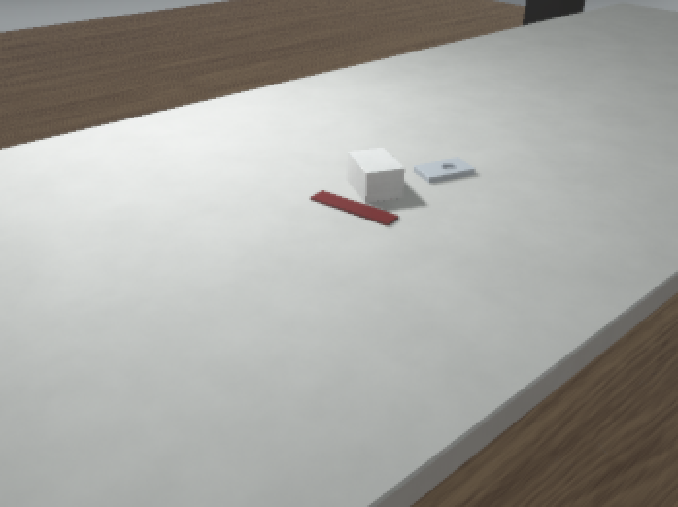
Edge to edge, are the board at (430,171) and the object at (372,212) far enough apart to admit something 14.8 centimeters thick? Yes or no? No
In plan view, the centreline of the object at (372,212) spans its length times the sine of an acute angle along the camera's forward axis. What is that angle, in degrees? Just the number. 35
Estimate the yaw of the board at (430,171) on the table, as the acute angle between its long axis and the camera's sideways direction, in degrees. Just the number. 25
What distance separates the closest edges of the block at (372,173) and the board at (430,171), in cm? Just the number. 4.1
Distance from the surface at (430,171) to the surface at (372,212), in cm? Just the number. 12.1
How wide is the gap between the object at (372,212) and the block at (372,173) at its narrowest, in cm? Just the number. 0.7
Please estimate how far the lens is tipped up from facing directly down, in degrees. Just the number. 59
